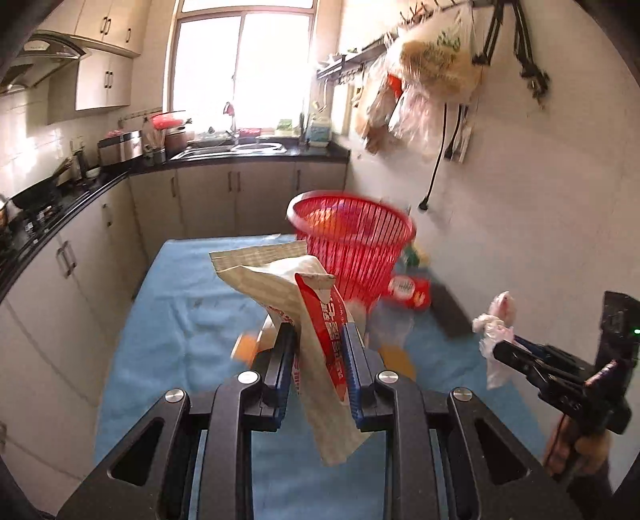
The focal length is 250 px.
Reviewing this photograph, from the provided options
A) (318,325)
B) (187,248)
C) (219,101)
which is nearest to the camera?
(318,325)

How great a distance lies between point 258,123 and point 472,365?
2.007m

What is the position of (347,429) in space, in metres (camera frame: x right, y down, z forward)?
(0.012, 0.071, 0.090)

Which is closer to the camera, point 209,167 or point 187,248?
point 187,248

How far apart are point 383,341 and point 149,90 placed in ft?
7.264

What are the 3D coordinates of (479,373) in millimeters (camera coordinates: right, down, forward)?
(293, 194, 347)

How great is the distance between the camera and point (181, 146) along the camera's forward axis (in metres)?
1.413

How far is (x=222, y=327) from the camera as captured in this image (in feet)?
1.283

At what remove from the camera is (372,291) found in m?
0.384

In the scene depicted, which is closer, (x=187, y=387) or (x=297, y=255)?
(x=297, y=255)

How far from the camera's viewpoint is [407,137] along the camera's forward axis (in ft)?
2.188

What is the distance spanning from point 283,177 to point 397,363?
4.346 ft

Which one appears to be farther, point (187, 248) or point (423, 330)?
point (187, 248)

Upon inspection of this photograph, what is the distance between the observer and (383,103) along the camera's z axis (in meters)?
0.812

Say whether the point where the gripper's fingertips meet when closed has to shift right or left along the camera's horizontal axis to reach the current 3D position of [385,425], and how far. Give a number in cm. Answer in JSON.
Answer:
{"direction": "right", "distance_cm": 2.1}

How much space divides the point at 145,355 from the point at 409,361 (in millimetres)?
422

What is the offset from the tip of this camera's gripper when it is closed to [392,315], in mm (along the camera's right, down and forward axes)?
(145, 62, 333)

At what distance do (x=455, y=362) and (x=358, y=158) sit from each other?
122.3 centimetres

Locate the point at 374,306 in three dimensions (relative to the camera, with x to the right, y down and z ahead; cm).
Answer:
(11.1, 7.9, 48.1)

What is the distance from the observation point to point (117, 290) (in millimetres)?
1040

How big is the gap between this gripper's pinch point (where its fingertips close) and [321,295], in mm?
30

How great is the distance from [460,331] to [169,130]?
1918 millimetres

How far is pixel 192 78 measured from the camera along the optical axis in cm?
131.4

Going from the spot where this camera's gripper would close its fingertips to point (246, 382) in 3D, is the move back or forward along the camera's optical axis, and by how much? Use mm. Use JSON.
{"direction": "back", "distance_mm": 59}

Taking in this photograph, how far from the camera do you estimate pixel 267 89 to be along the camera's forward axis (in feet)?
5.012

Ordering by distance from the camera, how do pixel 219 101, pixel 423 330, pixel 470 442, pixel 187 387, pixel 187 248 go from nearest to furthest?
pixel 470 442, pixel 187 387, pixel 423 330, pixel 187 248, pixel 219 101

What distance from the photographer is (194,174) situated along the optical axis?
1.257 meters
